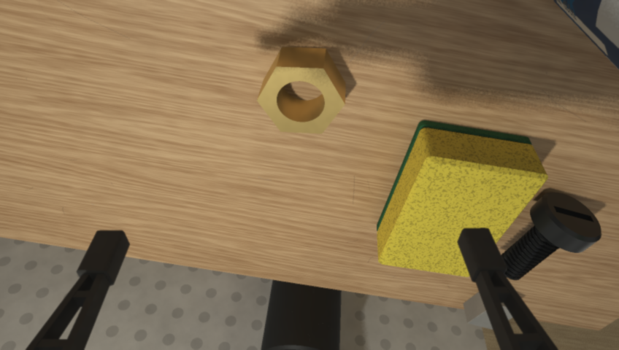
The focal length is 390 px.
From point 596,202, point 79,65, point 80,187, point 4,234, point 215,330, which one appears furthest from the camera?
point 215,330

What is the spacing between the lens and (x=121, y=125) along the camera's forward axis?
9.61 inches

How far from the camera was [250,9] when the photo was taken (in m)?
0.188

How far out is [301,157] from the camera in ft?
0.821

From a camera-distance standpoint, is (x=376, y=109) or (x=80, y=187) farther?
(x=80, y=187)

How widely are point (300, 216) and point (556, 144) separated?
6.66 inches

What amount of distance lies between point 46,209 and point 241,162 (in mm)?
175

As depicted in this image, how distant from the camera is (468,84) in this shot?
205mm

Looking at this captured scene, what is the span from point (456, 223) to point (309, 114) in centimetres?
10.7

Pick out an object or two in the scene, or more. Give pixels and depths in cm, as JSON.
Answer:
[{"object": "bolt", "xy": [557, 227], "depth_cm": 22.9}, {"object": "nut", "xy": [295, 109], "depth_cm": 21.3}, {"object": "sponge", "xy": [455, 194], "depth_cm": 21.4}]

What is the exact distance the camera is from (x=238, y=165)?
10.23 inches

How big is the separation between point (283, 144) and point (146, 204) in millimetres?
126

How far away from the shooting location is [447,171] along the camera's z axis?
0.668ft

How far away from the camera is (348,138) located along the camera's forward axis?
0.237 meters

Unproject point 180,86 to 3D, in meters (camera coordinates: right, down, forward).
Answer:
(-0.072, -0.050, 0.221)

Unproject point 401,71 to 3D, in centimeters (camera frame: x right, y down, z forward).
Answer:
(4.7, -5.4, 20.3)

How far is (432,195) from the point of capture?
217mm
